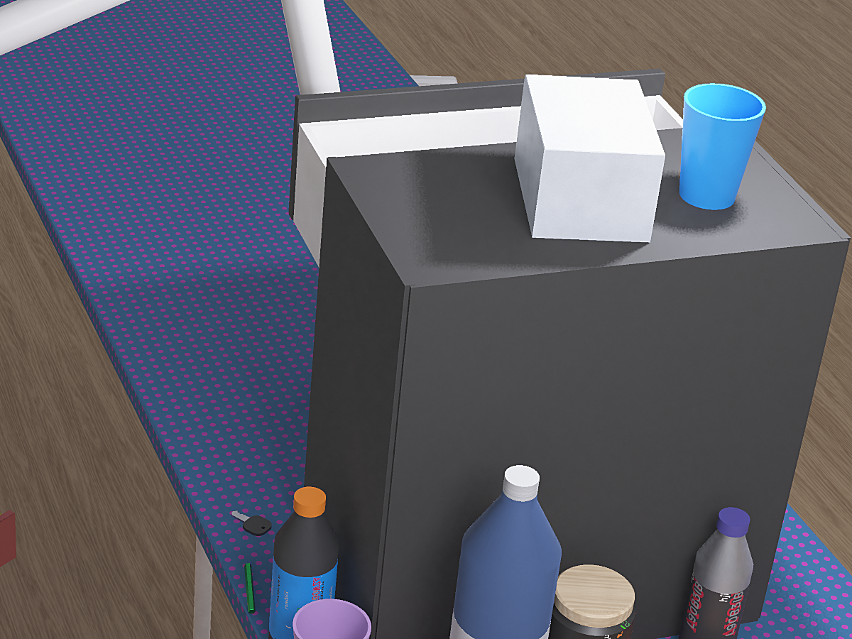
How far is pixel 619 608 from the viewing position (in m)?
1.790

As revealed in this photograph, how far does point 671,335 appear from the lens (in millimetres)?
1769

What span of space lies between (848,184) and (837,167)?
0.090 meters

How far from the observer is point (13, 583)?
10.915ft

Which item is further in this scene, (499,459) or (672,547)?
(672,547)

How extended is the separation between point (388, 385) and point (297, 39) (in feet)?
1.470

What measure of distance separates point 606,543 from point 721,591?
120mm

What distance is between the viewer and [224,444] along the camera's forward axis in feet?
7.208

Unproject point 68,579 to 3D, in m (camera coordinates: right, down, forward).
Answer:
(-0.610, 0.443, 3.349)

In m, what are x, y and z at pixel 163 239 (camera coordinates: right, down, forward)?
(-0.342, -0.104, 2.556)

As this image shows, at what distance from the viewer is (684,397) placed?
5.960ft

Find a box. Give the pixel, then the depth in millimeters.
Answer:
(588, 159), 1691 millimeters

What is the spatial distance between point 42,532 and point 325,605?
1.700 m

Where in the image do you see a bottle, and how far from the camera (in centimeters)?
(719, 581), 188.3 centimeters

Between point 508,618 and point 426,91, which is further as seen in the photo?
point 426,91

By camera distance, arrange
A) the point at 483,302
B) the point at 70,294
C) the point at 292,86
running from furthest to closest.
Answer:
the point at 70,294 → the point at 292,86 → the point at 483,302

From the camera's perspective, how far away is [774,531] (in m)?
1.958

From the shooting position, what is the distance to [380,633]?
6.078 ft

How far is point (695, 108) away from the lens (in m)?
1.755
